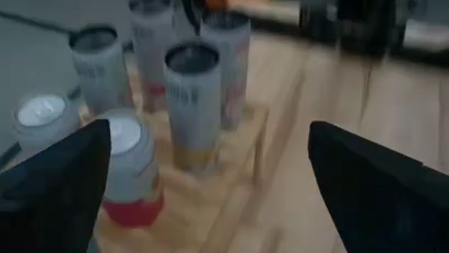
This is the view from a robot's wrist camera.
The cans — real length, in centimeters? A rough figure will do.
15
One of the cans width, in centimeters? A rough figure will do.
5
What depth would a depth sensor at the camera report for the cans, in centimeters? A rough figure will do.
34
